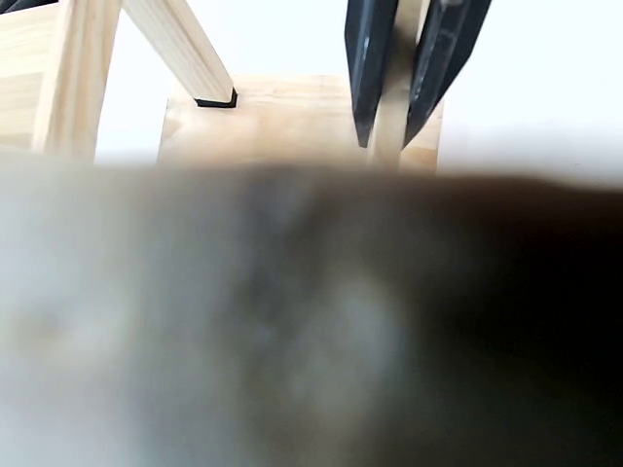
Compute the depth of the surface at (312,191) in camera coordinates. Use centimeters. ~7.1 centimeters
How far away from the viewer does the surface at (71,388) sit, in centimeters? ~6.0 centimeters
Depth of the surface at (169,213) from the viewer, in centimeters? ~7.2 centimeters
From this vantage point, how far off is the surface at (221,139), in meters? ~0.230 meters
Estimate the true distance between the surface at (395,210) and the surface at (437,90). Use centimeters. ~4.0 centimeters
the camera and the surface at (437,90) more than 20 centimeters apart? No
